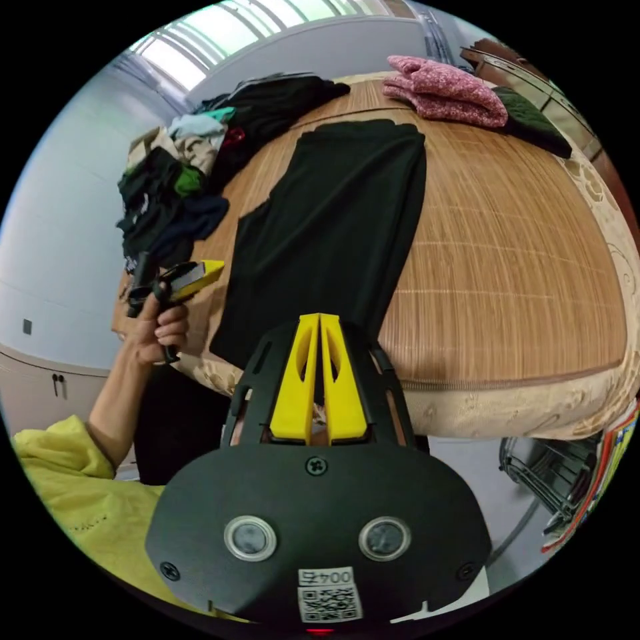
- What is the distance between the camera and the point at (213, 318)? A rough figure will do.
- It's roughly 11 inches from the lens.
- What is the distance between the camera and the point at (354, 295)? A rough figure will do.
- It's roughly 8 inches from the lens.
- What is the distance between the camera and the point at (321, 302)? A rough figure will do.
- It's roughly 8 inches from the lens.
